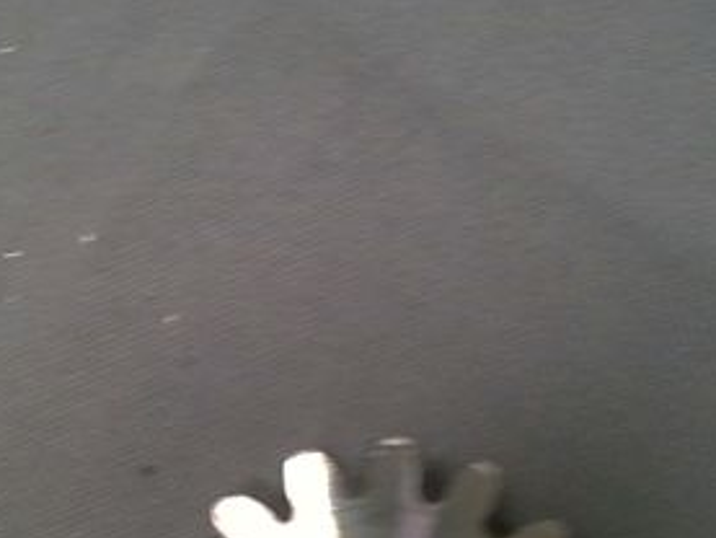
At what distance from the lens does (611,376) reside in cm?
11.8

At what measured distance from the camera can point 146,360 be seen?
117 millimetres

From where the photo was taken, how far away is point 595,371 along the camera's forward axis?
0.388 feet

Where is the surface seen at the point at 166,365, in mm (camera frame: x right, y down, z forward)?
(-23, 12, 117)

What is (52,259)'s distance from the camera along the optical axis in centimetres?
11.8

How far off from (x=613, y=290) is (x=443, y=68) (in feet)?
0.108

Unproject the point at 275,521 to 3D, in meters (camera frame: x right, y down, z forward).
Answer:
(-0.008, 0.023, 0.091)

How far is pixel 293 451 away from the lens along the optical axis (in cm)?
11.5

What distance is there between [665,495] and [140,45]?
0.082 metres

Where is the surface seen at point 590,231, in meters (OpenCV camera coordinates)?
(0.027, -0.004, 0.121)

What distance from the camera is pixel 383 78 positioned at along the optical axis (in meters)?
0.123

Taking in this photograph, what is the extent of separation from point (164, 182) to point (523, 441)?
5.2 centimetres

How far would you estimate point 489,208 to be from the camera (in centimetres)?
12.1

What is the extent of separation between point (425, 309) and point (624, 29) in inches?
1.60

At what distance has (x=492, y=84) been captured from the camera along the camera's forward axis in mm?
123

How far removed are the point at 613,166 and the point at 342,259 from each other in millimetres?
34

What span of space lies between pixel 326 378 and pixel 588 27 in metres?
0.052

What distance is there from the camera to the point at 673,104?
123 mm
